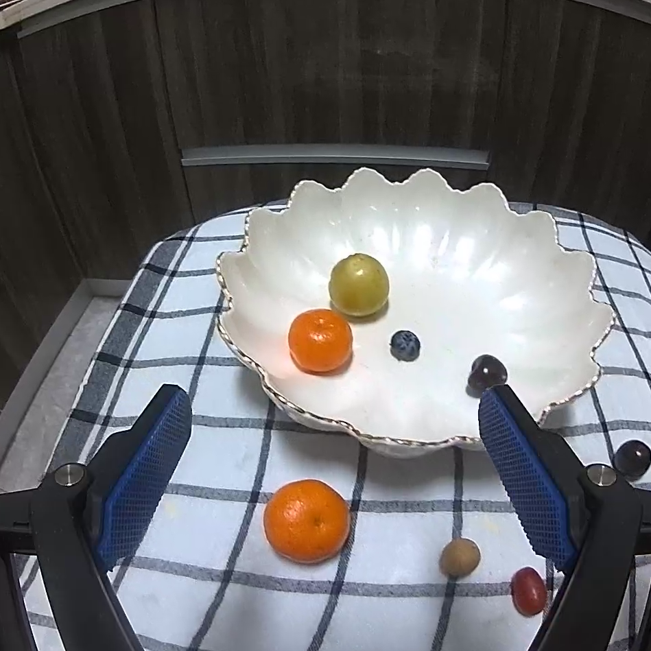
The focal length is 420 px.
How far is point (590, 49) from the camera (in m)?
0.550
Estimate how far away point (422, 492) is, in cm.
22.8
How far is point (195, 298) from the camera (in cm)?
35.9
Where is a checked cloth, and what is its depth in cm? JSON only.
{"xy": [238, 622], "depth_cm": 16.4}
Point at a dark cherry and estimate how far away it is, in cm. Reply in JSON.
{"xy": [634, 455], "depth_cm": 20.5}
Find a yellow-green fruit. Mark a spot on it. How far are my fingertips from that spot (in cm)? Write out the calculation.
Where the fingertips would meet: at (332, 386), depth ≈ 13.1 cm
Yellow-green fruit: at (360, 282), depth ≈ 31.1 cm
Ahead = object depth - fingertip depth = 31.1 - 13.1 = 18.0 cm
Right of the fingertips ≈ 2.0 cm
Down from the fingertips ≈ -3.1 cm
Straight-line distance = √(ahead² + right² + down²) = √(18.0² + 2.0² + (-3.1)²) = 18.4 cm
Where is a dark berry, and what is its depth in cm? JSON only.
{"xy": [402, 344], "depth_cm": 29.4}
